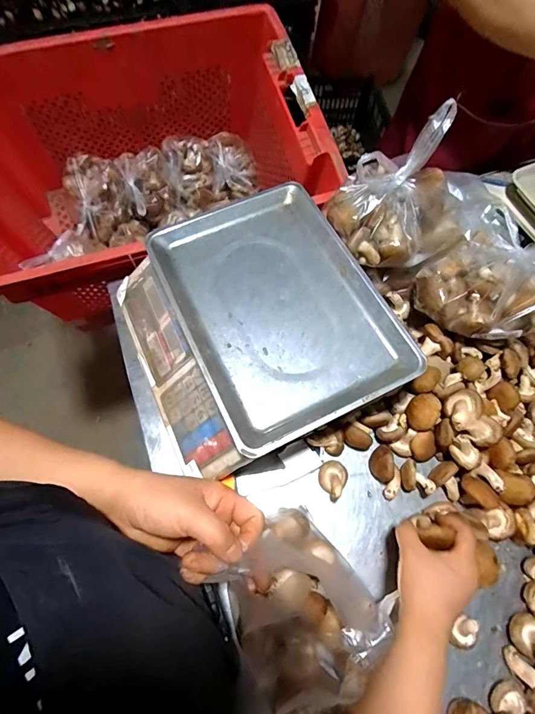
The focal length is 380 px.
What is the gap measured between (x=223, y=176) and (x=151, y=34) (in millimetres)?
280

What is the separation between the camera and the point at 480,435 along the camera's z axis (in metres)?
0.473

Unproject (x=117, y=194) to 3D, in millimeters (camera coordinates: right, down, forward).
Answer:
(-333, -360, 842)

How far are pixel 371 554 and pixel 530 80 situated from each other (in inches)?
32.17

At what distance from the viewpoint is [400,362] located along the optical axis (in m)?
0.457

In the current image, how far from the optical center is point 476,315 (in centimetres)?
49.7

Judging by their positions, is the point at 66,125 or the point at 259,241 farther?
the point at 66,125

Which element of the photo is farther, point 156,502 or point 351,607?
point 351,607

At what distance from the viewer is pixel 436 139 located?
0.478 metres

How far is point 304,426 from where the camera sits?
1.377 feet

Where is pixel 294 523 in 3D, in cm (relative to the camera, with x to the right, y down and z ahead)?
(3.1, 18.8, 43.0)

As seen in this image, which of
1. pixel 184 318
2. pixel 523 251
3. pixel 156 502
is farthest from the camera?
pixel 523 251

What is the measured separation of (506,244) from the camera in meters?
0.538

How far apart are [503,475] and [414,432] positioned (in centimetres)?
12.1

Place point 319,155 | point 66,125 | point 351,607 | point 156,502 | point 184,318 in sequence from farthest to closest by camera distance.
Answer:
point 66,125 > point 319,155 > point 184,318 > point 351,607 > point 156,502

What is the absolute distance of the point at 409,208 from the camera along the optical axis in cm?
51.2

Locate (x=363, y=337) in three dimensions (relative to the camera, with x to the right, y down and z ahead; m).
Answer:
(0.122, -0.025, 0.481)

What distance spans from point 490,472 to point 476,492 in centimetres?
3.6

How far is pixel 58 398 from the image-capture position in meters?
1.499

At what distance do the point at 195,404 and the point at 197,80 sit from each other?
0.736 metres

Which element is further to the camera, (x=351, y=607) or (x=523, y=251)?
(x=523, y=251)

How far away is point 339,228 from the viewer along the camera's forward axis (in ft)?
1.724

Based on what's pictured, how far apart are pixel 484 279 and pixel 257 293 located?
307 millimetres
